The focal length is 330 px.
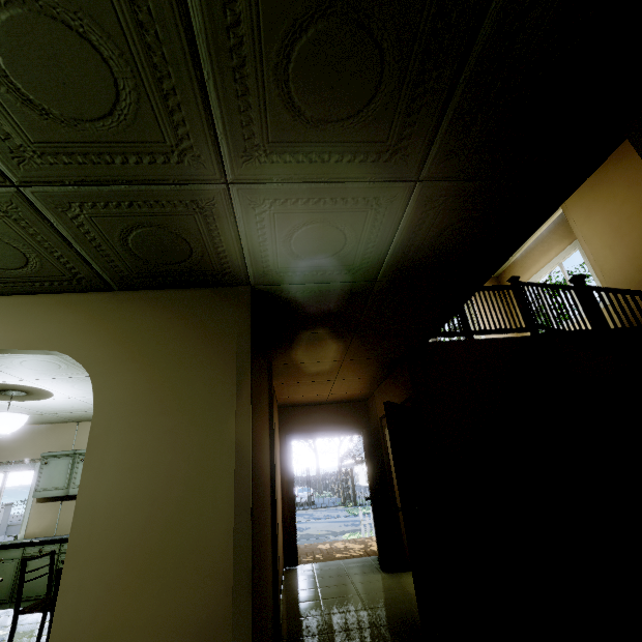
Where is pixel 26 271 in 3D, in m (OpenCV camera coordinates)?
(-1.96, -0.33, 2.17)

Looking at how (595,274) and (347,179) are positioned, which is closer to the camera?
(347,179)

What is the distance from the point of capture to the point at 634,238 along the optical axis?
4.94 meters

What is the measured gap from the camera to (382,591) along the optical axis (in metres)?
4.26

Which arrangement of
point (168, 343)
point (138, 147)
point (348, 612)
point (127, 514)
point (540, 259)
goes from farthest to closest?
point (540, 259), point (348, 612), point (168, 343), point (127, 514), point (138, 147)

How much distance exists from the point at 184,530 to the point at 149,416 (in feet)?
2.32

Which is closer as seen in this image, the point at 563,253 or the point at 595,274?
the point at 595,274

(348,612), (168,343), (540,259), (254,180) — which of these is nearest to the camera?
(254,180)

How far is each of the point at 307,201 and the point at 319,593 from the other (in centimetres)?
499

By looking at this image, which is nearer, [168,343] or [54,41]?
[54,41]

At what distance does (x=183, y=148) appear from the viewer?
4.89 ft

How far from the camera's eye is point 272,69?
4.07 feet

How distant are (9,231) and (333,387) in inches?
189

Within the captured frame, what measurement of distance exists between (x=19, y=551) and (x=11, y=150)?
6.78 m

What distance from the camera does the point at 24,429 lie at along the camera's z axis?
21.2 feet

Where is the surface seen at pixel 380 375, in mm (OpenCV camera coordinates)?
(957, 880, 5378)

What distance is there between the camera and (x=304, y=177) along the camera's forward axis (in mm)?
1699

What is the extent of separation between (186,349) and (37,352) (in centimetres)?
104

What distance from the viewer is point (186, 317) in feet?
7.99

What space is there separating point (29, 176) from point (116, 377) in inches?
49.3

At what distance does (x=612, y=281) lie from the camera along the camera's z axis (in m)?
5.29

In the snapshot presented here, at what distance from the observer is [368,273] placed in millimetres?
2583

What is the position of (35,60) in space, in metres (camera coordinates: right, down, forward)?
(-0.99, -0.91, 1.14)
